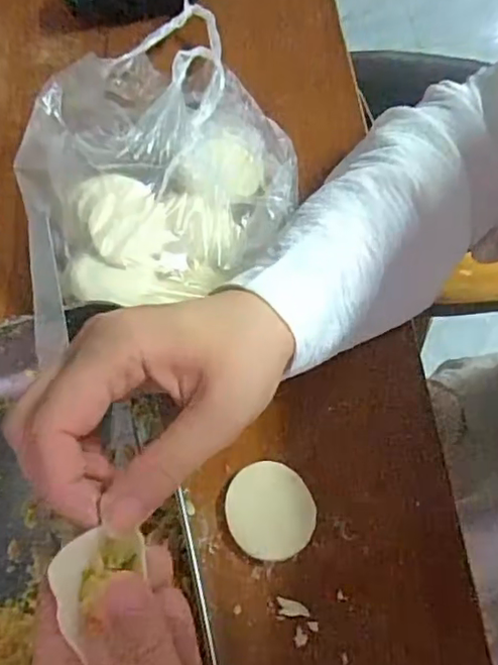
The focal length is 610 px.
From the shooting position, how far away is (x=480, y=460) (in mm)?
415

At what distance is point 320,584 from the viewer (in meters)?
0.30

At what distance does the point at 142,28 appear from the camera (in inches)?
20.66

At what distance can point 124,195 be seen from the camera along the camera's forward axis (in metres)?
0.37

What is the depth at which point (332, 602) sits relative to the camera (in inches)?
11.79

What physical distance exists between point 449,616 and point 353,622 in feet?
0.15

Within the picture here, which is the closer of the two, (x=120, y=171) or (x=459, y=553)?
(x=459, y=553)

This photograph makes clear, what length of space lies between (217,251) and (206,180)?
0.153 ft

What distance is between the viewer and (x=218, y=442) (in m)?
0.24

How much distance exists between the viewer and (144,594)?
20.9cm

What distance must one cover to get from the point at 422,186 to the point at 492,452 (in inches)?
7.18

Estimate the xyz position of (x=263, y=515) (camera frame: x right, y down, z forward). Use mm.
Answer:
(7, 91, 306)

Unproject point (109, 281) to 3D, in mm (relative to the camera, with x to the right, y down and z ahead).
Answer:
(-79, -29, 352)

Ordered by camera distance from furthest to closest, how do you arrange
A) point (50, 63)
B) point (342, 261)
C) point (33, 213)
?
point (50, 63), point (33, 213), point (342, 261)

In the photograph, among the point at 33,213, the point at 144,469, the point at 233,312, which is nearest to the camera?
the point at 144,469

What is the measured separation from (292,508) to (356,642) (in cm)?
6.9

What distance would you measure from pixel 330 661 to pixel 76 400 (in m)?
0.18

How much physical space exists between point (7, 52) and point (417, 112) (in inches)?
14.15

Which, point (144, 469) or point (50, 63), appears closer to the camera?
point (144, 469)

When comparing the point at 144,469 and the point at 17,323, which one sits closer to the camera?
the point at 144,469

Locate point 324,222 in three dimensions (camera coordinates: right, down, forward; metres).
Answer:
(0.038, -0.056, 0.311)

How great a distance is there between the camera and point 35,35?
0.54 metres

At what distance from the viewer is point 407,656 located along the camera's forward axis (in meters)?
0.29
